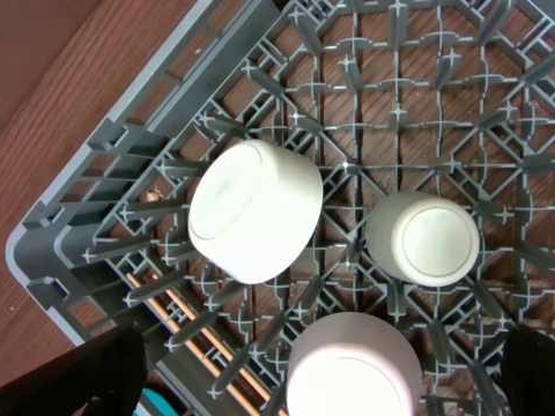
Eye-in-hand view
Question: is the white cup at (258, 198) farther than 300 mm from the gripper fingertips, measured straight-line?
Options: No | Yes
Answer: No

Question: In the frame, are the jaws right or left of the grey dish rack at (98, 237)?
Options: left | right
Answer: right

Question: Which way does the white cup need to move relative to the camera to reach the grey dish rack at (98, 237), farther or closer?
Options: closer | farther
Answer: farther

